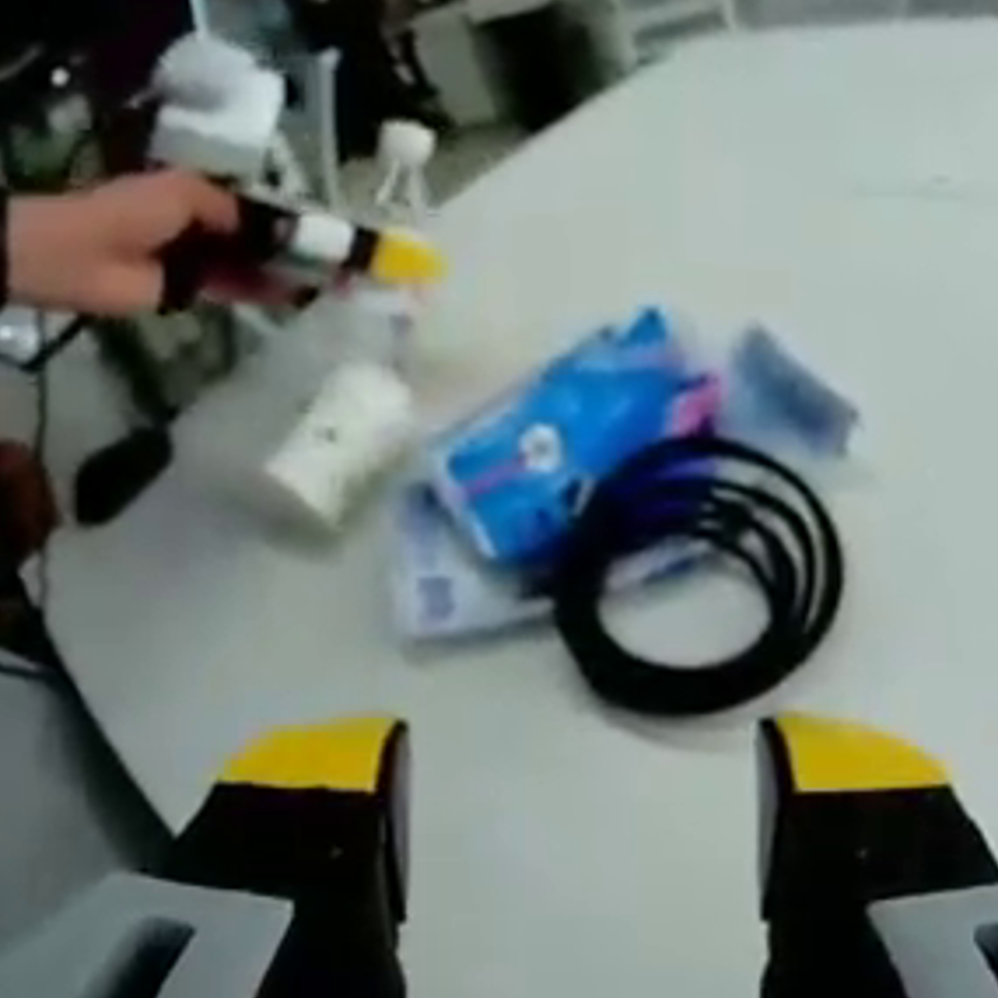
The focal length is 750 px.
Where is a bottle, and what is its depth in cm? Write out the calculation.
Position in the image: (344, 428)
Opposite edges: (305, 412), (388, 472)
Span in the image = sqrt((388 - 305)**2 + (472 - 412)**2) = 102 px
Actual span ~ 5.3 cm
Depth = focal length * actual span / span in the image = 750 * 5.3 / 102 = 39.0 cm
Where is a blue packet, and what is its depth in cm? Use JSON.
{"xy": [562, 435], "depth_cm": 34.2}
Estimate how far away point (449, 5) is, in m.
3.740
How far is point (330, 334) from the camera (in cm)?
60.5
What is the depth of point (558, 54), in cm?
343.1
